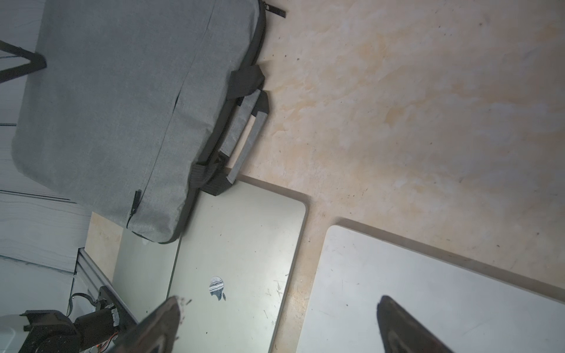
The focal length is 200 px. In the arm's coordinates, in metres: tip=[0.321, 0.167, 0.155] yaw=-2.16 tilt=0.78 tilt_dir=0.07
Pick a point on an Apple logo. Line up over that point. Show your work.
Apple logo: pixel (217, 286)
Spot straight below the gripper: (346, 251)
Offset right in the picture ≈ -0.188 m
Offset up in the picture ≈ -0.066 m
Picture right, in the arm's axes = (cos(yaw), sin(yaw)) = (cos(-2.16), sin(-2.16)) = (-0.556, -0.831)
Picture up, in the arm's axes = (-sin(yaw), cos(yaw)) = (0.831, -0.556)
Move = offset right × picture right + offset up × picture up = -0.188 × (-0.556, -0.831) + (-0.066) × (0.831, -0.556) = (0.050, 0.193) m
Target = tip + move = (0.321, 0.167) + (0.050, 0.193) = (0.371, 0.360) m
Distance to move = √(0.050² + 0.193²) = 0.199 m
Already lined up (within 0.02 m)? 0.199 ≥ 0.02, so no
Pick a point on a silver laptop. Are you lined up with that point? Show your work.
Silver laptop: pixel (244, 244)
Spot straight below the gripper: (346, 251)
Offset right in the picture ≈ -0.136 m
Offset up in the picture ≈ -0.005 m, after correcting for the viewing angle (in raw pixels, the point is above the landing spot)
Picture right, in the arm's axes = (cos(yaw), sin(yaw)) = (cos(-2.16), sin(-2.16)) = (-0.556, -0.831)
Picture up, in the arm's axes = (-sin(yaw), cos(yaw)) = (0.831, -0.556)
Move = offset right × picture right + offset up × picture up = -0.136 × (-0.556, -0.831) + (-0.005) × (0.831, -0.556) = (0.071, 0.116) m
Target = tip + move = (0.321, 0.167) + (0.071, 0.116) = (0.392, 0.283) m
Distance to move = √(0.071² + 0.116²) = 0.136 m
Lined up (within 0.02 m)? 0.136 ≥ 0.02, so no
